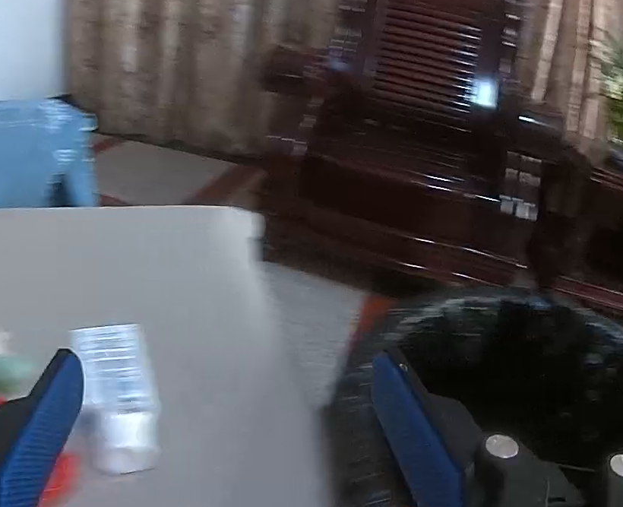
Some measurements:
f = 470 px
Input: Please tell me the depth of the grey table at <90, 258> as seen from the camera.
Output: 404 mm.
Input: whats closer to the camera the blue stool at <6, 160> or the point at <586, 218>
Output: The blue stool at <6, 160>.
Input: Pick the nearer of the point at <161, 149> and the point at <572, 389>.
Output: The point at <572, 389>.
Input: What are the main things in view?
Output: Table, small white bottle or box, dark wooden chair, black bin, curtains, blue furniture, gripper fingers
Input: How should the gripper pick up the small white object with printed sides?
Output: Gently, by its sides
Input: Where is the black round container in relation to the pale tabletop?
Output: The black round container is next to the tabletop, on its right side.
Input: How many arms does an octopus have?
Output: An octopus has eight arms.
